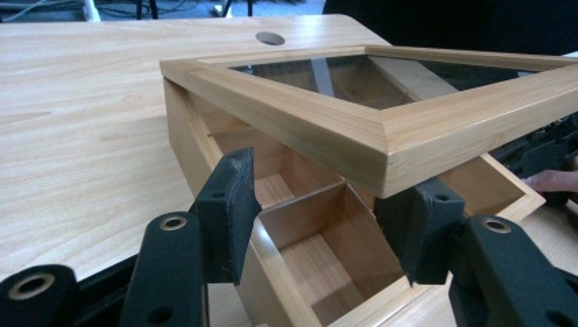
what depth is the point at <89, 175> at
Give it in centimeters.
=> 24.9 centimeters
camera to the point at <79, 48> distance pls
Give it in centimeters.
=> 37.1 centimeters
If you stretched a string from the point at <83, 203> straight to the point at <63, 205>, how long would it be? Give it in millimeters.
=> 14 millimeters
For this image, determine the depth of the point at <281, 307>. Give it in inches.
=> 5.5 inches
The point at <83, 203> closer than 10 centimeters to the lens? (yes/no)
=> no
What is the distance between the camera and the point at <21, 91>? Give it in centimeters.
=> 29.9 centimeters
